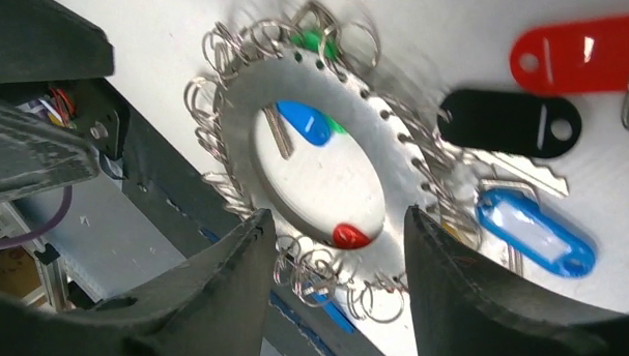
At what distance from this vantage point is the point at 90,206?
49.4 centimetres

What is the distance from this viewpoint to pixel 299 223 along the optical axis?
260mm

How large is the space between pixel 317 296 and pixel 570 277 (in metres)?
0.163

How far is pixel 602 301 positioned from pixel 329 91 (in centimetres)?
13.6

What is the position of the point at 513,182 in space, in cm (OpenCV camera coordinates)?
(7.5, 0.2, 16.3)

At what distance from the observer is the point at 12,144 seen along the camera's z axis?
0.105 m

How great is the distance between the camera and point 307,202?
0.818ft

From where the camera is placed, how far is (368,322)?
276mm

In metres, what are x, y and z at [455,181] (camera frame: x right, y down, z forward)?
(0.057, 0.001, 0.179)

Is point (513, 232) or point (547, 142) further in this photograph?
point (513, 232)

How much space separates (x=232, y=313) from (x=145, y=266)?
436 mm

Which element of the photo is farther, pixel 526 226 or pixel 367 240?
pixel 367 240

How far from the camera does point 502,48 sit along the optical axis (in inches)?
5.48

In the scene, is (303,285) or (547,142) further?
(303,285)

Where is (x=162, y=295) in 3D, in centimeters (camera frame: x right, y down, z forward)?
(-2.6, 2.0, 8.0)

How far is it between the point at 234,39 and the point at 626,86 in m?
0.162

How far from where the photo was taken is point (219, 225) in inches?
13.05

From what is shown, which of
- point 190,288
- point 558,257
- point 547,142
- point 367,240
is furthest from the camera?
point 367,240

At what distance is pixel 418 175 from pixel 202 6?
0.130 m

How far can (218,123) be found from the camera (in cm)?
25.1

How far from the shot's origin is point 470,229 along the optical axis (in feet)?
0.608

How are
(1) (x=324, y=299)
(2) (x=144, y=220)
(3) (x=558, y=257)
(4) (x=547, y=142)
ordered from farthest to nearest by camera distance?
(2) (x=144, y=220) → (1) (x=324, y=299) → (3) (x=558, y=257) → (4) (x=547, y=142)

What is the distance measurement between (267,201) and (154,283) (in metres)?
0.173
